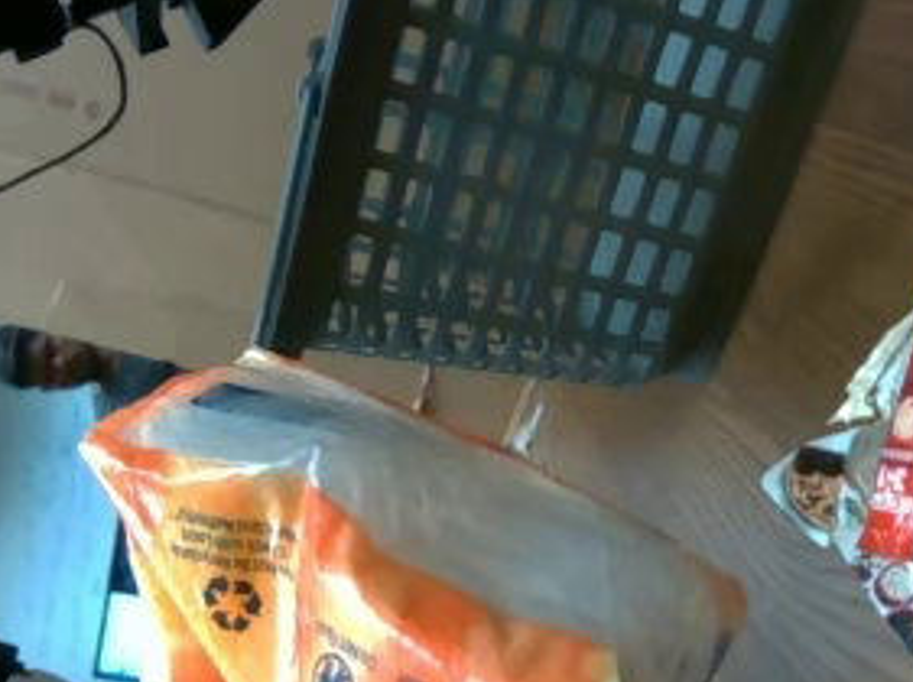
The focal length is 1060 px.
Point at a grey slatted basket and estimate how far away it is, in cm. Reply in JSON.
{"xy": [563, 92], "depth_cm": 55.9}
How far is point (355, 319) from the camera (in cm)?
59.3
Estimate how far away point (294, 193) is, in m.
0.55
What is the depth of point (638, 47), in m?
0.56
